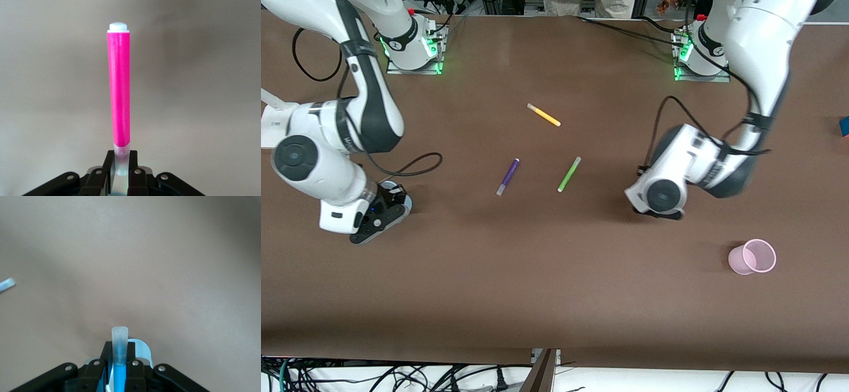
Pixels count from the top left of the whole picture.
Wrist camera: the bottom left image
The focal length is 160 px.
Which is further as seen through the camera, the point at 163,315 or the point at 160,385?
the point at 163,315

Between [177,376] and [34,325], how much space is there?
0.358 meters

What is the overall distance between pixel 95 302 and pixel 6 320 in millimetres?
211

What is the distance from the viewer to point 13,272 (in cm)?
33.8

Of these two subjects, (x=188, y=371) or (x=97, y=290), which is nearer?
(x=97, y=290)

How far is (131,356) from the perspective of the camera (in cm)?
12.8

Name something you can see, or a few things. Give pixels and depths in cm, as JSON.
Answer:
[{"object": "blue marker", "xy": [120, 359], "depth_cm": 14.4}]

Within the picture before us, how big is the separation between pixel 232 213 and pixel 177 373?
1.148ft

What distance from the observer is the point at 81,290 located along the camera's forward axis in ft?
1.124

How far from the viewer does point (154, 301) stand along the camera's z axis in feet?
1.131

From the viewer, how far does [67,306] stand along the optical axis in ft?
1.141

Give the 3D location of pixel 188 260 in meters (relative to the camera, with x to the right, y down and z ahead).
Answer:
(0.119, -0.072, 0.331)

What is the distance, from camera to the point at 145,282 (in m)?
0.339

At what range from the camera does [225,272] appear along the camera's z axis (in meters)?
0.334

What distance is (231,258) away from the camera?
0.330 metres

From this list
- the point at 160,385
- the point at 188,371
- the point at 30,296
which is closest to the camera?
the point at 160,385

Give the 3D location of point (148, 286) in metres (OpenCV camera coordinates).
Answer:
(0.036, -0.018, 0.340)

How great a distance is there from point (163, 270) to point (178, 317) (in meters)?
0.107
